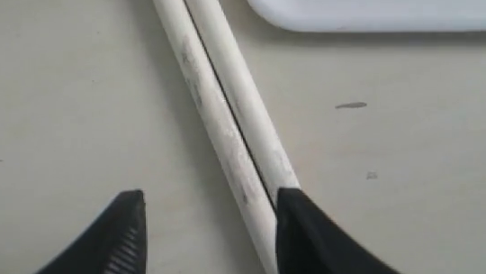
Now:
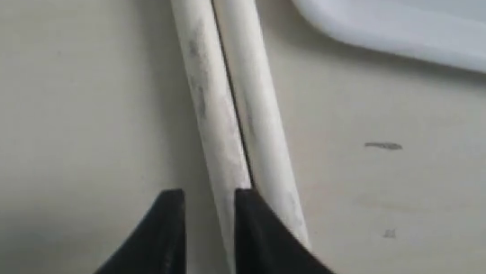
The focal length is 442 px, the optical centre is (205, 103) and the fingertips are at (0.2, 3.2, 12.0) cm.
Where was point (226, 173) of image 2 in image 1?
[225, 144]
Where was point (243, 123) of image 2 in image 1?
[232, 104]
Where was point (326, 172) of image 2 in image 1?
[306, 132]
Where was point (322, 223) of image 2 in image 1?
[313, 174]
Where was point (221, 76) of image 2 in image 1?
[209, 73]
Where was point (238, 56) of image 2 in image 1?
[218, 56]
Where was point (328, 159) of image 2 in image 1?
[306, 122]
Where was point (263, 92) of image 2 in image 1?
[242, 79]
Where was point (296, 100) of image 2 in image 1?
[271, 81]
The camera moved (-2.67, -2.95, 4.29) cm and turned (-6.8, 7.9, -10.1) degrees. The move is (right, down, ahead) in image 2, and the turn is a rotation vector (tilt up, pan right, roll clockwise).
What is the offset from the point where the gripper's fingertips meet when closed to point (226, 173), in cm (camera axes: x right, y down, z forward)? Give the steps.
Same point in image 1: (225, 144)
Lens distortion: small
Without the rotation = (225, 144) rotated by (6.8, -7.9, 10.1) degrees = (161, 89)
Disparity in y = 89 − 173 = -84 px
Pixels from centre = 89 − 103 = -14 px
Depth = (focal length × move down − pixels from centre × move ahead) / disparity = (442 × (-2.95) − (-14) × 4.29) / (-84) = (-1303.9 − (-60.06)) / (-84) = -1243.84 / (-84) = 14.8 cm
Right of the camera = (x − centre x) × depth / focal length = (226 − 205) × 14.8 / 442 = 0.7 cm
Down from the camera = (y − centre y) × depth / focal length = (173 − 103) × 14.8 / 442 = 2.3 cm
From the fingertips = (right, down, depth) − fingertips = (0.7, 2.3, 14.8) − (0.2, 3.2, 12.0) = (0.5, -0.9, 2.8) cm
Between the fingers? no
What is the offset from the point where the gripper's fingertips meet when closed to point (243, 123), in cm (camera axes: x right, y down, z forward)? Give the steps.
Same point in image 1: (232, 104)
Lens distortion: small
Without the rotation = (232, 104) rotated by (6.8, -7.9, 10.1) degrees = (175, 51)
Disparity in y = 51 − 123 = -72 px
Pixels from centre = 51 − 103 = -52 px
Depth = (focal length × move down − pixels from centre × move ahead) / disparity = (442 × (-2.95) − (-52) × 4.29) / (-72) = (-1303.9 − (-223.08)) / (-72) = -1080.82 / (-72) = 15.0 cm
Right of the camera = (x − centre x) × depth / focal length = (243 − 205) × 15.0 / 442 = 1.3 cm
Down from the camera = (y − centre y) × depth / focal length = (123 − 103) × 15.0 / 442 = 0.7 cm
From the fingertips = (right, down, depth) − fingertips = (1.3, 0.7, 15.0) − (0.2, 3.2, 12.0) = (1.1, -2.5, 3.0) cm
Between the fingers? no
